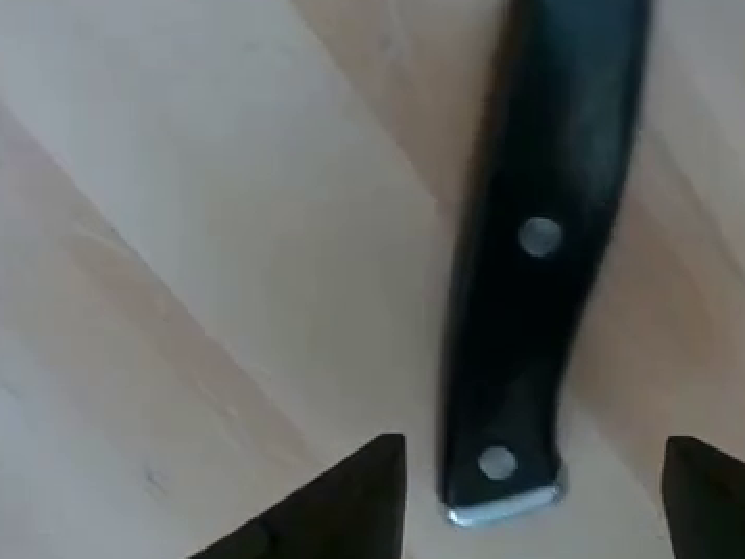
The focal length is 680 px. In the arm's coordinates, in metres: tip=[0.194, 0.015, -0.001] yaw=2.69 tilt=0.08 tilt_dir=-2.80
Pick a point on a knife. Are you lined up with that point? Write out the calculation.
Knife: at (562, 113)
Where the gripper would land: (531, 439)
Error right in the image ≈ 0.004 m
Error up in the image ≈ 0.054 m
Image right, in the arm's axes = (cos(yaw), sin(yaw)) = (cos(2.69), sin(2.69)) = (-0.900, 0.436)
Image up, in the arm's axes = (-sin(yaw), cos(yaw)) = (-0.436, -0.900)
Move = error right * image right + error up * image up = 0.004 * (-0.900, 0.436) + 0.054 * (-0.436, -0.900) = (-0.027, -0.047) m
New position = tip + move = (0.194, 0.015) + (-0.027, -0.047) = (0.167, -0.032) m
Distance to move = sqrt((-0.027)^2 + (-0.047)^2) = 0.054 m
Lined up (within 0.02 m)? 0.054 >= 0.02, so no
